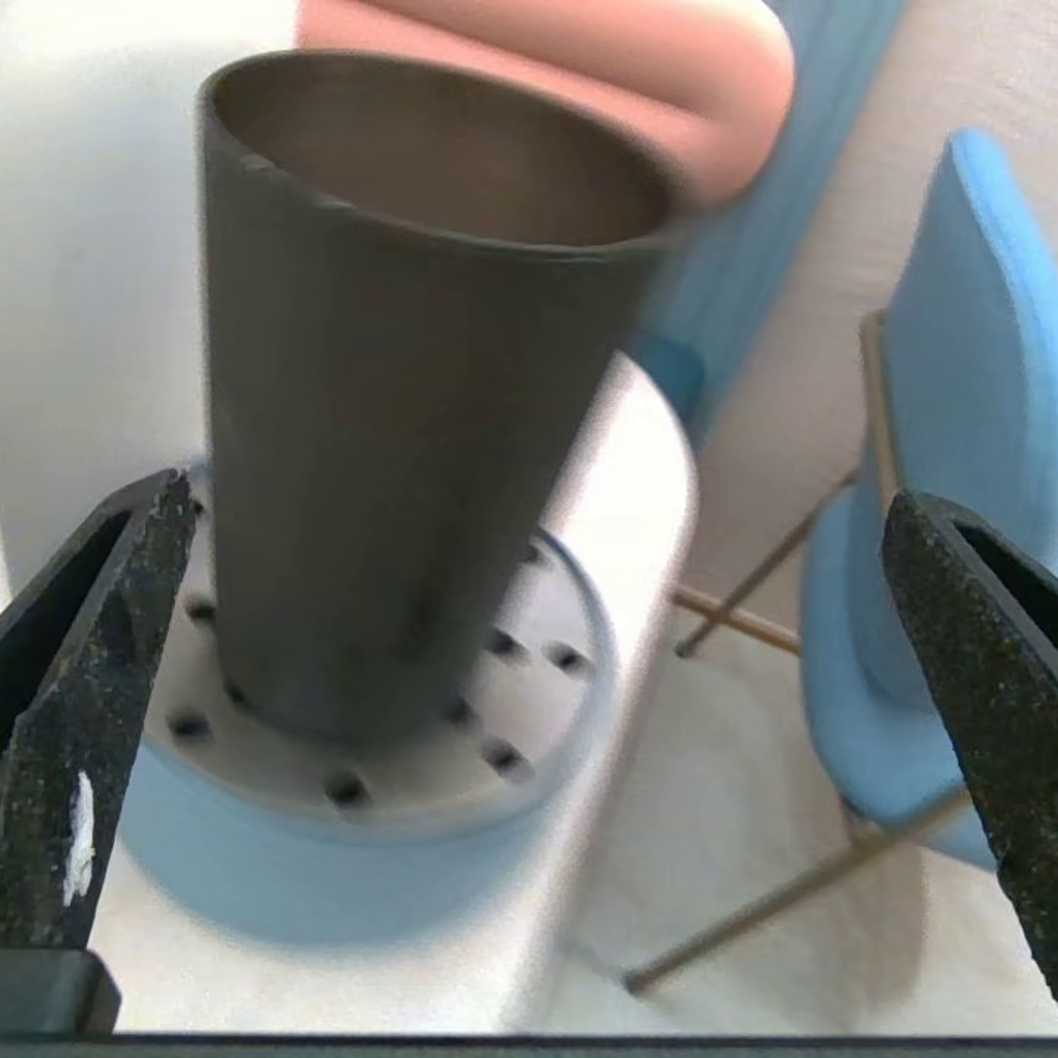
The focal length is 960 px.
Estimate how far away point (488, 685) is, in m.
0.235
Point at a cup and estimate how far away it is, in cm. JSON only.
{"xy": [393, 410], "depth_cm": 15.0}
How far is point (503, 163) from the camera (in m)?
0.185
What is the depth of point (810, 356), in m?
1.201
